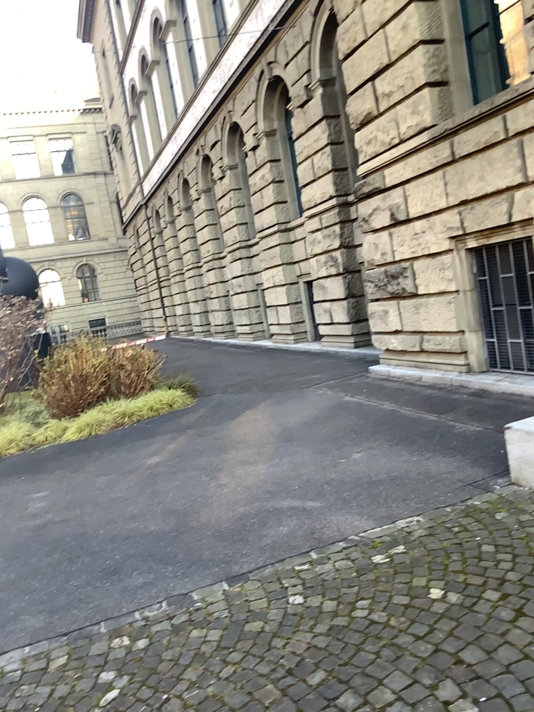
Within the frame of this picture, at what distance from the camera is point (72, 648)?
3.03 m

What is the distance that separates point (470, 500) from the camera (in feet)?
12.7

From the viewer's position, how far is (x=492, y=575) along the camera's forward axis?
2.97 meters

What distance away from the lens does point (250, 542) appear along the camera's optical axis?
392 centimetres

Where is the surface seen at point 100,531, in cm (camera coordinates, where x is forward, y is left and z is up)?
(455, 128, -142)

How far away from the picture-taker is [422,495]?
4.17 m

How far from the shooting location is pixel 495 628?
2.55 metres

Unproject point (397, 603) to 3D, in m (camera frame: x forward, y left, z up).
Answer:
(2.87, -0.64, -1.25)

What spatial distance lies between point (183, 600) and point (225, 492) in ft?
5.57

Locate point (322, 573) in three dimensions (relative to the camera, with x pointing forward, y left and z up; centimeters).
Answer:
(332, -32, -127)

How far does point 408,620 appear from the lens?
8.93ft

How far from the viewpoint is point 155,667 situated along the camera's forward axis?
8.96 ft

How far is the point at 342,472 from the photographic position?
195 inches

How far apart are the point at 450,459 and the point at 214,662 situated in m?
2.68

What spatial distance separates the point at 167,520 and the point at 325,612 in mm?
1946
